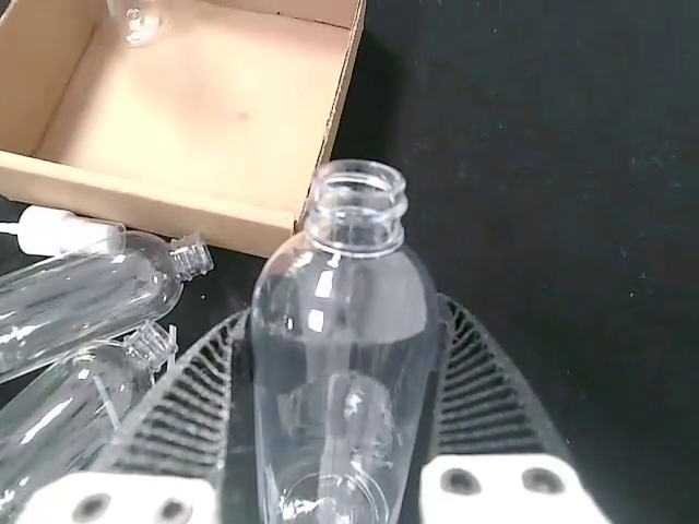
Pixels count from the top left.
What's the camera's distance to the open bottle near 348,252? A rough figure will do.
approximately 11 cm
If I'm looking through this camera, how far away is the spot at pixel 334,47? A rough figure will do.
approximately 28 cm
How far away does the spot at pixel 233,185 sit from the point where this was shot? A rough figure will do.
approximately 26 cm
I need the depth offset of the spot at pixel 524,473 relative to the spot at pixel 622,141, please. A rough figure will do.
approximately -18 cm
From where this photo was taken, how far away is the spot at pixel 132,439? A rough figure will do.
approximately 9 cm
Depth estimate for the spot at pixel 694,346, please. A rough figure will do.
approximately 23 cm
